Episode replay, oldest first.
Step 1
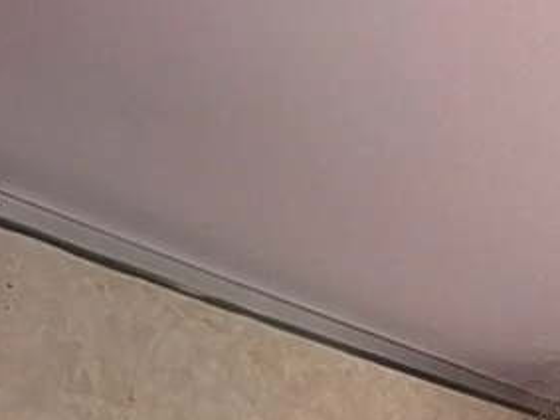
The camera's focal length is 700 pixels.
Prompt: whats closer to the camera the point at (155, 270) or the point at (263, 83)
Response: The point at (263, 83).

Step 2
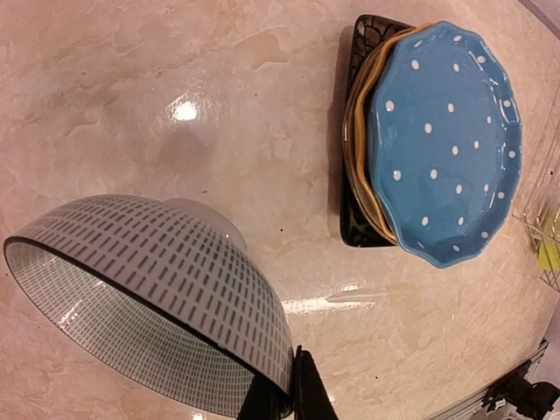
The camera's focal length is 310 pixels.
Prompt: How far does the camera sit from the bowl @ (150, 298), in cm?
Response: 5.1 cm.

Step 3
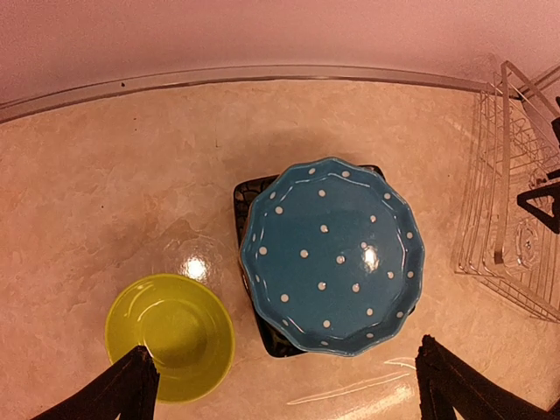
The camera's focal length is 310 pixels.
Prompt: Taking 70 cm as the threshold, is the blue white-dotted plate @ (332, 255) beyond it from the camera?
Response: No.

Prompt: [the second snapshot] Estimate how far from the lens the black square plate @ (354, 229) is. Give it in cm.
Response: 24.3 cm.

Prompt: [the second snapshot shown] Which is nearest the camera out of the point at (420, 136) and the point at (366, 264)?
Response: The point at (420, 136).

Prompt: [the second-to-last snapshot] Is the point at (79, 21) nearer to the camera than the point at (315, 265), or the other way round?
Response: The point at (79, 21).

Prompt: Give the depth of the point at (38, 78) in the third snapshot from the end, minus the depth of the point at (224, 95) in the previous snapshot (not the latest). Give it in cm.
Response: 19.4 cm.

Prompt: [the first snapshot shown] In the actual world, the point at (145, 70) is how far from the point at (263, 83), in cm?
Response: 7.1 cm.

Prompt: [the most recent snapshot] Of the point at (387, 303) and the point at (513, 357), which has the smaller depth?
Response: The point at (387, 303).

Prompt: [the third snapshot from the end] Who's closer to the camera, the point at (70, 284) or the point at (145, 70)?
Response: The point at (145, 70).

